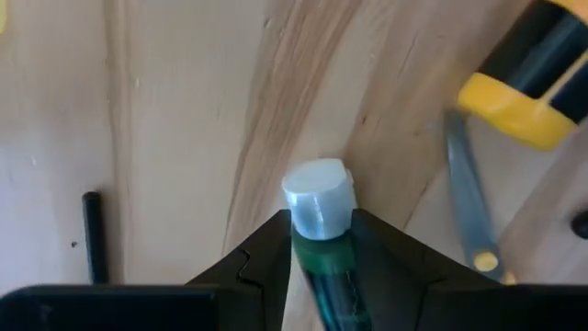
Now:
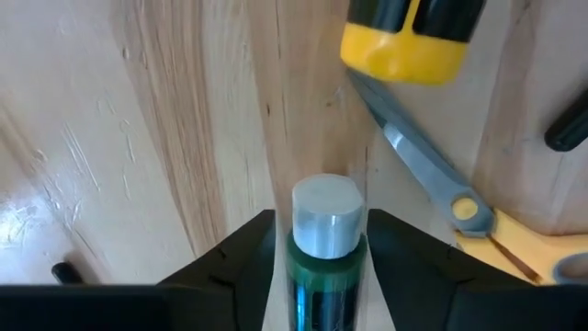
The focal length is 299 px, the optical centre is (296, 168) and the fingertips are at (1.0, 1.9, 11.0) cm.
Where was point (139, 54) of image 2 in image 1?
[279, 27]
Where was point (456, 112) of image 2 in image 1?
[512, 176]
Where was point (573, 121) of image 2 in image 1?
out of view
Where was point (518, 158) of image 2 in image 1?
[543, 232]
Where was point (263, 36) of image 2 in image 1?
[391, 55]
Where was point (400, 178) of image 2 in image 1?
[443, 217]
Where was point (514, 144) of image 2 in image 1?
[545, 220]
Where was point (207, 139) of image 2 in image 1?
[297, 124]
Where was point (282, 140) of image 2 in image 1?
[362, 149]
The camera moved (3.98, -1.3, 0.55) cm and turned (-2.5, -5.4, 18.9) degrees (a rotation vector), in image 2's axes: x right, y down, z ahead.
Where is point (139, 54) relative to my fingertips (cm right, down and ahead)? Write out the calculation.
Same point in image 1: (279, 27)
Lens distortion: small
With the camera's turn undone = (279, 27) rotated by (2.5, 5.4, -18.9) degrees = (259, 21)
Parallax in x = 259 − 139 = 120 px
Pixels from centre = 259 − 296 = -37 px
Depth = (focal length × move right − pixels from centre × move ahead) / parallax = (299 × 3.98 − (-37) × 0.55) / 120 = (1190.02 − (-20.35)) / 120 = 1210.37 / 120 = 10.1 cm
Right of the camera = (x − centre x) × depth / focal length = (139 − 296) × 10.1 / 299 = -5.3 cm
Down from the camera = (y − centre y) × depth / focal length = (54 − 168) × 10.1 / 299 = -3.9 cm
From the fingertips = (right, down, depth) − fingertips = (-5.3, -3.9, 10.1) − (1.0, 1.9, 11.0) = (-6.3, -5.8, -0.9) cm
Between the fingers? no
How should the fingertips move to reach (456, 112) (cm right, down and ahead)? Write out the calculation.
Same point in image 1: (512, 176)
Lens distortion: small
With the camera's turn undone = (512, 176) rotated by (2.5, 5.4, -18.9) degrees = (547, 82)
Parallax in x = 547 − 456 = 91 px
Pixels from centre = 547 − 296 = 251 px
Depth = (focal length × move right − pixels from centre × move ahead) / parallax = (299 × 3.98 − 251 × 0.55) / 91 = (1190.02 − 138.05) / 91 = 1051.97 / 91 = 11.6 cm
Right of the camera = (x − centre x) × depth / focal length = (456 − 296) × 11.6 / 299 = 6.2 cm
Down from the camera = (y − centre y) × depth / focal length = (112 − 168) × 11.6 / 299 = -2.2 cm
From the fingertips = (right, down, depth) − fingertips = (6.2, -2.2, 11.6) − (1.0, 1.9, 11.0) = (5.2, -4.1, 0.6) cm
Between the fingers? no
